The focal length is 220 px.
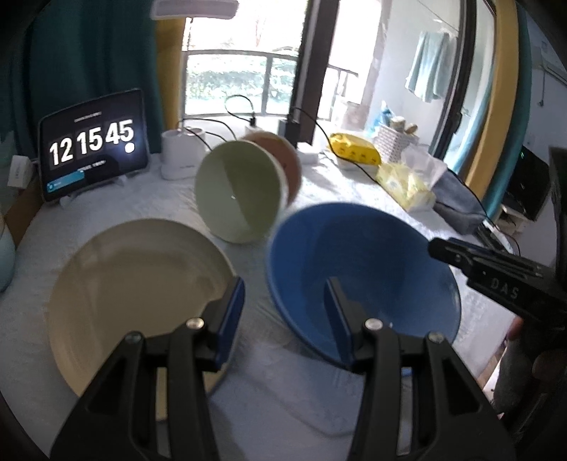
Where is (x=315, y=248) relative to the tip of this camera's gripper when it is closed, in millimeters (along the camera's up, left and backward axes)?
(17, -31, -68)

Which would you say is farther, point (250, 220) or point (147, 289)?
point (250, 220)

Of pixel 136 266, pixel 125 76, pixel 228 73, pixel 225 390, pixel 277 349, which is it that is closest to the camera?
pixel 225 390

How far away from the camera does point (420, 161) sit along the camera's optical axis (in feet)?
1.286

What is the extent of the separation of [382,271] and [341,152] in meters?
0.340

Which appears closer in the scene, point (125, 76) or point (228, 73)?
point (125, 76)

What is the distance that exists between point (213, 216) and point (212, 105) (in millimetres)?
1824

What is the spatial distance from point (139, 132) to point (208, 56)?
1.618 meters

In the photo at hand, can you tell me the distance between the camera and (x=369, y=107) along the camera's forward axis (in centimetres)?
194.3

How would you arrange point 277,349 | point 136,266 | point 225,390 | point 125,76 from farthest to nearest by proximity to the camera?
point 125,76
point 136,266
point 277,349
point 225,390

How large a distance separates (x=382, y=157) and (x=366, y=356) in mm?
589

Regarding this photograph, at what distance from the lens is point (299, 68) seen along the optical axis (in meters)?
0.495

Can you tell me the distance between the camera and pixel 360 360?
63 mm

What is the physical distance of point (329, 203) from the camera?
7.90 inches

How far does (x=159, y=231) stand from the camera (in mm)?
201

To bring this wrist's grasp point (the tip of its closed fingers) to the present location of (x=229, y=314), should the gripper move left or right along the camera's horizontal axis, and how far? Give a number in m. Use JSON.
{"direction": "left", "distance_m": 0.022}

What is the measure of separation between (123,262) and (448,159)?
1.480m

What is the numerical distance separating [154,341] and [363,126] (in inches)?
99.14

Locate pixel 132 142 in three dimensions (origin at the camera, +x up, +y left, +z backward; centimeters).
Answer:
(16.4, 28.4, -31.8)

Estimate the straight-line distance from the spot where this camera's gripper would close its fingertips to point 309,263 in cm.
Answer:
7.0

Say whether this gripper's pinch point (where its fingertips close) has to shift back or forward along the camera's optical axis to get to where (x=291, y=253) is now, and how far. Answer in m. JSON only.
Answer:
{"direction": "forward", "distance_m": 0.045}

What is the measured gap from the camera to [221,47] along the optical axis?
1275 millimetres

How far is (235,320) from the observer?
0.307 ft

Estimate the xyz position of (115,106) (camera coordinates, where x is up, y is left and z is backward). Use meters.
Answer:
(0.237, 0.321, -0.274)

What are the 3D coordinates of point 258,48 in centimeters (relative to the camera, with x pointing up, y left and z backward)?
(154.3, 20.0, -138.0)

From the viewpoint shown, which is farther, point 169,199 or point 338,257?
point 169,199

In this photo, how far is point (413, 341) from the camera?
68 mm
